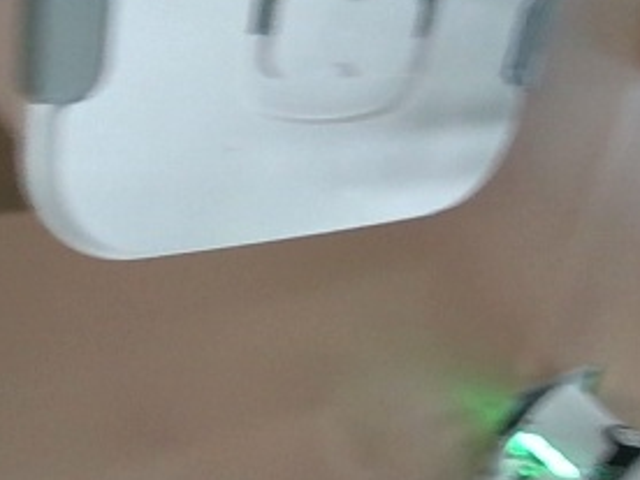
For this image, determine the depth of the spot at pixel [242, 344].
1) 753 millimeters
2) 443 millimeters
1) 753 millimeters
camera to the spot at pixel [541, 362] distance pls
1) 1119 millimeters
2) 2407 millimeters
1) 1119 millimeters
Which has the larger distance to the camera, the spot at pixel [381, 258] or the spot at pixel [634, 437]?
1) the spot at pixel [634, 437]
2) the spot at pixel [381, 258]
1) the spot at pixel [634, 437]
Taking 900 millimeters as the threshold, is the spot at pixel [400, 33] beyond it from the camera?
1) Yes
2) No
2) No
